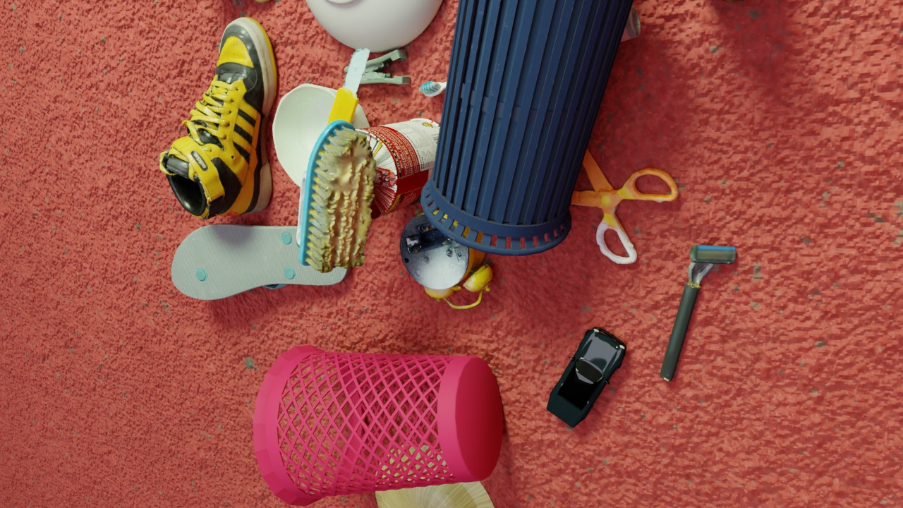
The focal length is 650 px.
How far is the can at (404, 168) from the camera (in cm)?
65.1
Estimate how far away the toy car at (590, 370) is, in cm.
65.3
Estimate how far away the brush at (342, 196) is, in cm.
59.0
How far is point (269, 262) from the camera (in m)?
0.81
